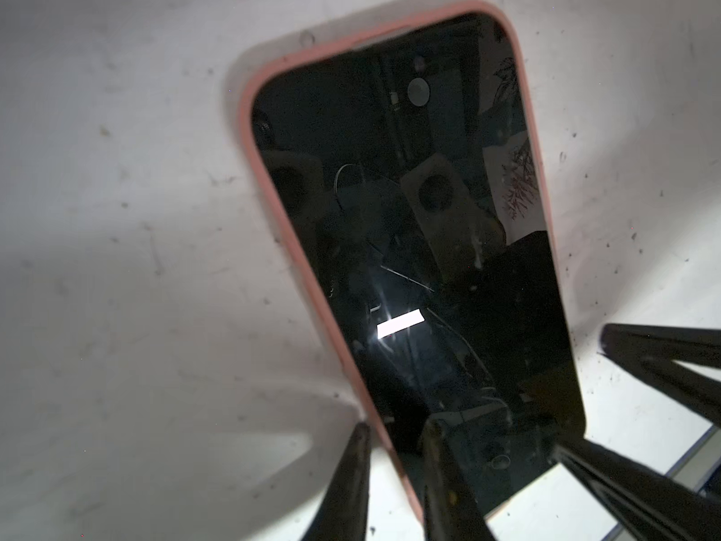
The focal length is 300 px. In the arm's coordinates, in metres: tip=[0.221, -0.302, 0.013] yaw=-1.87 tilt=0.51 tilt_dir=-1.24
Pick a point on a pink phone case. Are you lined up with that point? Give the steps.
Pink phone case: pixel (324, 51)
Where the gripper would land: (390, 439)
Gap right in the image ≈ -0.015 m
Gap up in the image ≈ 0.100 m
Image right, in the arm's axes = (cos(yaw), sin(yaw)) = (cos(-1.87), sin(-1.87)) = (-0.295, -0.956)
Image up, in the arm's axes = (-sin(yaw), cos(yaw)) = (0.956, -0.295)
Move = gap right × image right + gap up × image up = -0.015 × (-0.295, -0.956) + 0.100 × (0.956, -0.295) = (0.100, -0.015) m
Goal = tip + move = (0.221, -0.302) + (0.100, -0.015) = (0.321, -0.317) m
Length of the move = √(0.100² + (-0.015)²) = 0.101 m
Lined up (within 0.02 m)? 0.101 ≥ 0.02, so no
